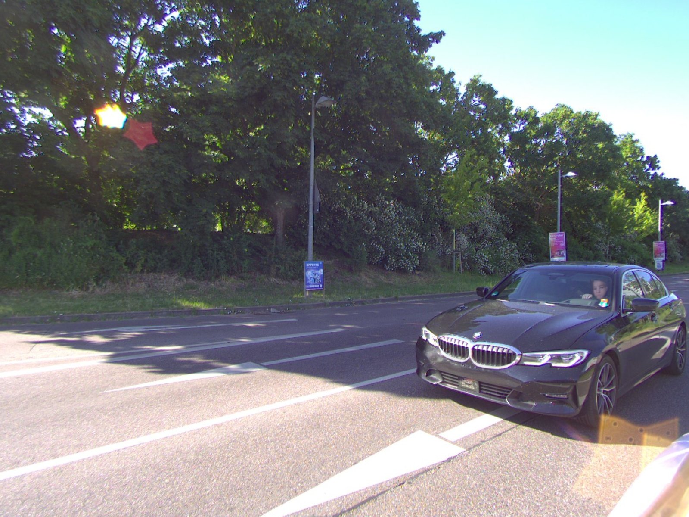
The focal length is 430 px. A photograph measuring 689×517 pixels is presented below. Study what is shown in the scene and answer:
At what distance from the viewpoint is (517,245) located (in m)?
28.1

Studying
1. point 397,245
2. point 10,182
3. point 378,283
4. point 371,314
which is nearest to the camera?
point 371,314

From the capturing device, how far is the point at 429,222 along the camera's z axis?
25.2 metres

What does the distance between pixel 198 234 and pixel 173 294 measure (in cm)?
202

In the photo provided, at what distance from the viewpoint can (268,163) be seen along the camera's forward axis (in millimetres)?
16189

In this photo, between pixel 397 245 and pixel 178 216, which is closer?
pixel 178 216

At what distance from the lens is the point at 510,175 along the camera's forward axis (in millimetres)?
36754

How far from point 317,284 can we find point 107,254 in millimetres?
6425

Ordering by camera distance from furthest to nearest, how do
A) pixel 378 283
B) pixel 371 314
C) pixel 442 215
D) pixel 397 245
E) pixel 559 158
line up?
pixel 559 158 > pixel 442 215 > pixel 397 245 > pixel 378 283 > pixel 371 314

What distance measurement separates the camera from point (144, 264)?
524 inches

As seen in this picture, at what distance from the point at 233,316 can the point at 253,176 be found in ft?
16.3

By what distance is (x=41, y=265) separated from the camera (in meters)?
11.3

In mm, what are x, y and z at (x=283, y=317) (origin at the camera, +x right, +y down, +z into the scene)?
(-1477, 1380, 10306)

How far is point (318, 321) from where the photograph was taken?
9798 millimetres

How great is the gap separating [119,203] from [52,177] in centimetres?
241

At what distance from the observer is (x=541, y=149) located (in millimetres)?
28756

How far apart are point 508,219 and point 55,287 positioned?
89.7 feet

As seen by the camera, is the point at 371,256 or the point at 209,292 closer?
the point at 209,292

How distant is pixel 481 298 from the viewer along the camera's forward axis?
17.8ft

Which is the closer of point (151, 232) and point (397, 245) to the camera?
point (151, 232)

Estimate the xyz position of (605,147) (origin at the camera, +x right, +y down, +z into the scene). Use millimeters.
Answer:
(16480, -6781, 28103)

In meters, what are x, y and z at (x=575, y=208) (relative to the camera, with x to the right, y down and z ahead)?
(15.53, -3.27, 29.86)

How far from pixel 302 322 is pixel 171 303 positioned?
394 centimetres
